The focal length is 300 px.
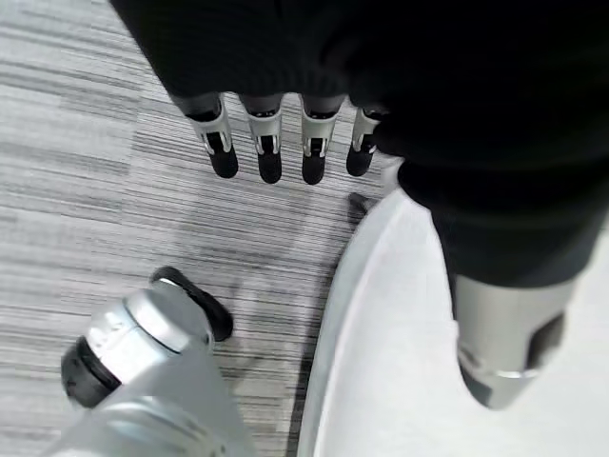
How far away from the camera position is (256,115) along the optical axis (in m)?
0.156

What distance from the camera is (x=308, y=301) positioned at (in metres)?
0.614

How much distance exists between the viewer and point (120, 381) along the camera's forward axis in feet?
0.731

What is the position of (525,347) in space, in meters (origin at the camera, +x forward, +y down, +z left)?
(0.076, 0.026, -0.055)

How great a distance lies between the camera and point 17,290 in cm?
52.1

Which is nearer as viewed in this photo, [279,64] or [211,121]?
[279,64]

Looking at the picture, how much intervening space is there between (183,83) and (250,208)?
49.8cm

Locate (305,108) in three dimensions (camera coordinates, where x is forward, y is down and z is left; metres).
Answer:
(0.148, -0.069, 0.003)

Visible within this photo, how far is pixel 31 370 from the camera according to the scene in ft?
1.746

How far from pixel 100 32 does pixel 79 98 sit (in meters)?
0.119

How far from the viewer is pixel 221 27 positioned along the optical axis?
0.199ft

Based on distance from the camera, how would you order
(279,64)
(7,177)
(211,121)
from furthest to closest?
(7,177) > (211,121) > (279,64)

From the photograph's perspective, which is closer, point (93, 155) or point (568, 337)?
point (568, 337)

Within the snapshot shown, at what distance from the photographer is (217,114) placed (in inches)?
5.55

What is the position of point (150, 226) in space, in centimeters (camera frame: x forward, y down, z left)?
(55.0, -3.6, 29.5)

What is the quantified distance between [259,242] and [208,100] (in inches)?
18.50

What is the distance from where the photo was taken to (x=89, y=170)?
1.740 ft

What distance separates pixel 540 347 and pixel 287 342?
0.573 metres

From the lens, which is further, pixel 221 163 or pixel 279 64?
pixel 221 163

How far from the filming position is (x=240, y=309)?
0.590m

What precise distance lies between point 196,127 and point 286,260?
46.0 centimetres

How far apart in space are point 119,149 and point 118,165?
0.027 meters

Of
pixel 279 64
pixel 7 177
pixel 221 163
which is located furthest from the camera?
pixel 7 177
